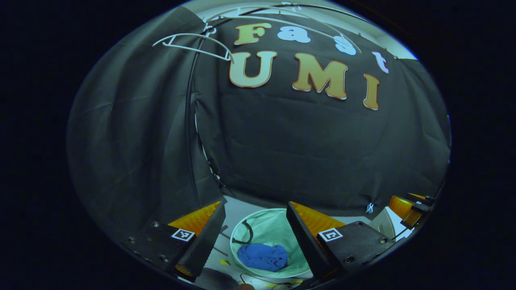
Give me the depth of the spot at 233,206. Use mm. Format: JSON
{"result_mm": 996}

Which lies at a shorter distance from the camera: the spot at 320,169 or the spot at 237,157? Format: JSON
{"result": "spot at 320,169"}

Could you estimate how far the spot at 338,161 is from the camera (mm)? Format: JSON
{"result_mm": 723}

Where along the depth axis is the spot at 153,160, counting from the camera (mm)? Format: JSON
{"result_mm": 539}

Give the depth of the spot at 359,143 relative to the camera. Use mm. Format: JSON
{"result_mm": 623}

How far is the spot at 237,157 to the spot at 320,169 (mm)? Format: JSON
{"result_mm": 613}

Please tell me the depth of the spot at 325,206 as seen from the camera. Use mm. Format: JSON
{"result_mm": 876}

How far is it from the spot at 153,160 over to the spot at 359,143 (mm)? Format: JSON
{"result_mm": 1225}

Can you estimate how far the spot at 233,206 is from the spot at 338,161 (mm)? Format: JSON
{"result_mm": 929}

